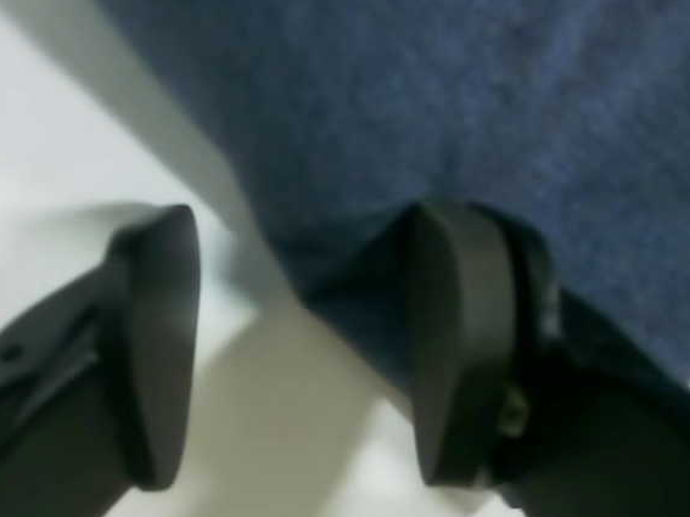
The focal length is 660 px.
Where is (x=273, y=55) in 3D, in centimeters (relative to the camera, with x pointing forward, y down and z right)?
(11.3, -3.4, -1.2)

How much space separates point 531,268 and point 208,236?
59 millimetres

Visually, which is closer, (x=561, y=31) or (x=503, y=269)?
(x=503, y=269)

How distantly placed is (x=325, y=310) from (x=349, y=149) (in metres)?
0.028

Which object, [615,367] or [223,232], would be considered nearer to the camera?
[615,367]

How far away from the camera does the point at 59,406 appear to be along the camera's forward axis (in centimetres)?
7.7

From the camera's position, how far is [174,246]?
0.326 feet

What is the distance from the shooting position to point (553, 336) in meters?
0.082

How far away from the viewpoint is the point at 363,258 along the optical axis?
0.362 feet

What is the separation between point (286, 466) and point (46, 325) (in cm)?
5.9

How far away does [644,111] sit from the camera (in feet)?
0.406

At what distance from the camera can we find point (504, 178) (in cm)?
11.6

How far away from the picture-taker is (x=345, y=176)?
10.9cm

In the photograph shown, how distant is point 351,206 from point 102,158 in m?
0.045

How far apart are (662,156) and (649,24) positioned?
2.4cm

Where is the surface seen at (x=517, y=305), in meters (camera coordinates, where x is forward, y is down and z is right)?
(0.086, 0.006, 0.022)

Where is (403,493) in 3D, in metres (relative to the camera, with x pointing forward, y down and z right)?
(0.130, 0.047, 0.011)

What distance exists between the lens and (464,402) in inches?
3.32

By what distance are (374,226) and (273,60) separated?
0.109ft

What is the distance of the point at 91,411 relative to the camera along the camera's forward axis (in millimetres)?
84

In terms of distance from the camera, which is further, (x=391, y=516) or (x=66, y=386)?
(x=391, y=516)
